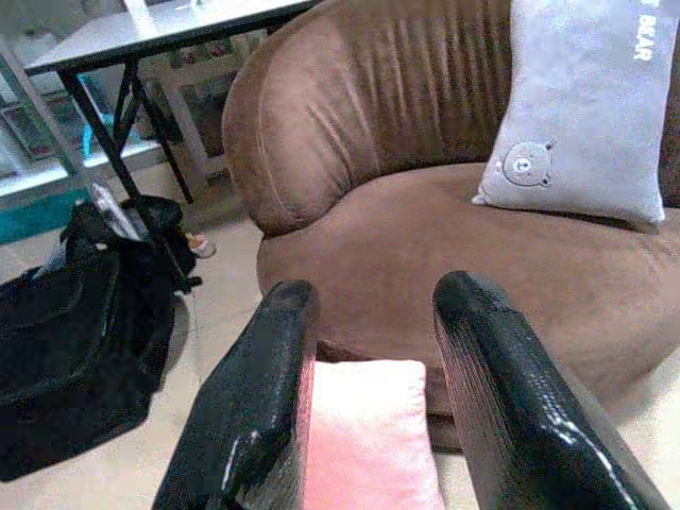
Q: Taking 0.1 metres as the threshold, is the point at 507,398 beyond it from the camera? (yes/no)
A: No
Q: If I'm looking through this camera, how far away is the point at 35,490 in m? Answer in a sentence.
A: Along the camera's viewing axis, the point at 35,490 is 0.940 metres out.
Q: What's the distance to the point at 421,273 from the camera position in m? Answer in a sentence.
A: The camera is separated from the point at 421,273 by 0.666 metres.
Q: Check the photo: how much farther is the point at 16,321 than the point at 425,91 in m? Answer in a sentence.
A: Taking the point at 425,91 as the reference, the point at 16,321 is farther away by 0.146 metres.
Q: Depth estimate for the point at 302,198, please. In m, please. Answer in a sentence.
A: In this image, the depth of the point at 302,198 is roughly 0.834 metres.
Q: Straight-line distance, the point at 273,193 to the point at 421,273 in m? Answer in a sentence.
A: In the real scene, the point at 273,193 and the point at 421,273 are separated by 0.318 metres, point to point.
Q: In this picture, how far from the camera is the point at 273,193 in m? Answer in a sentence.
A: The z-distance from the camera to the point at 273,193 is 0.803 metres.
